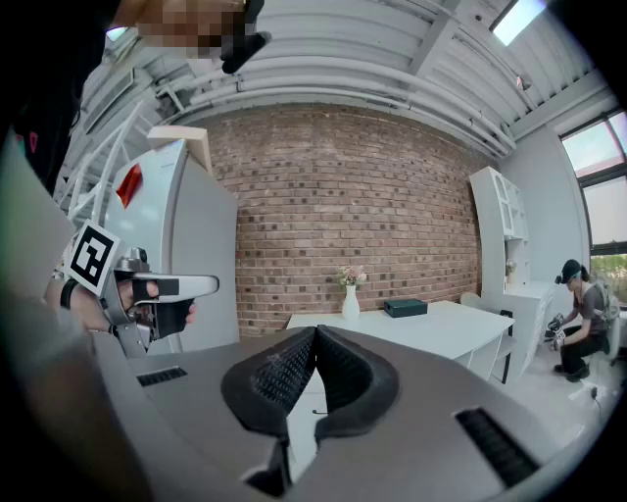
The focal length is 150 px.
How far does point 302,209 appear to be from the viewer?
1.005m

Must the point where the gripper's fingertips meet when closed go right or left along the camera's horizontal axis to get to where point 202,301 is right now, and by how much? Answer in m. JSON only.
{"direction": "left", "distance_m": 0.532}

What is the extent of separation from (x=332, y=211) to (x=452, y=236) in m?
1.129

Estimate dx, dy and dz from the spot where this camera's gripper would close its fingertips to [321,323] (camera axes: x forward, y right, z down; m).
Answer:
(0.704, 0.035, 0.366)

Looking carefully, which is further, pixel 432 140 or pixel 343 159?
pixel 432 140

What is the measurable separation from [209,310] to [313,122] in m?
1.599

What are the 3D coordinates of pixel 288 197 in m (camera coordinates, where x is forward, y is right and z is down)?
(1.005, -0.202, -0.382)

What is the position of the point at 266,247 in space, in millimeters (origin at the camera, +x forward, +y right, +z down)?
(976, -341, -25)

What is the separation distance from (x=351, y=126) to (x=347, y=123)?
5.9 cm

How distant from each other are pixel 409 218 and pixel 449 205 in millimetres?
545

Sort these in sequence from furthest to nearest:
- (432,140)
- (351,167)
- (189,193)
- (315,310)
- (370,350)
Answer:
(432,140)
(351,167)
(315,310)
(189,193)
(370,350)

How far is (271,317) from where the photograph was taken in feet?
3.110

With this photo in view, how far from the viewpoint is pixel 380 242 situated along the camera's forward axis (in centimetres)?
102.0

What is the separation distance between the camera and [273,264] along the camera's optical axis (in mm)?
972

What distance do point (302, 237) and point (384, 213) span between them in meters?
0.639

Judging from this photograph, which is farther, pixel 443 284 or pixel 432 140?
pixel 432 140

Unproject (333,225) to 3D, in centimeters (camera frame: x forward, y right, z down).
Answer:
(100.8, 11.5, -17.5)

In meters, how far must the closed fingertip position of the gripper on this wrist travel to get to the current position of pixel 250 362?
0.056

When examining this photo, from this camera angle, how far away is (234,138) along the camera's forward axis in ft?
3.340

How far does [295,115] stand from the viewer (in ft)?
3.500

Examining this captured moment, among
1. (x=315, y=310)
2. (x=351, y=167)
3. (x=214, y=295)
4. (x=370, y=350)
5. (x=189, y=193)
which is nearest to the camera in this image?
(x=370, y=350)

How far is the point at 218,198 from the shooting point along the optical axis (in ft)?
2.298

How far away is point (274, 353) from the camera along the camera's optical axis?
0.065m

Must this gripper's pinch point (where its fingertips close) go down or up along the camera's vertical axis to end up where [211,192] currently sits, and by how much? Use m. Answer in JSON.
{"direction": "up", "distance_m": 0.349}

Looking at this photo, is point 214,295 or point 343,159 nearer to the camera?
point 214,295

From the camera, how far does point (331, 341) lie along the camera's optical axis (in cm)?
8.7

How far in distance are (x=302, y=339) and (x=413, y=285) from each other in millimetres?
1216
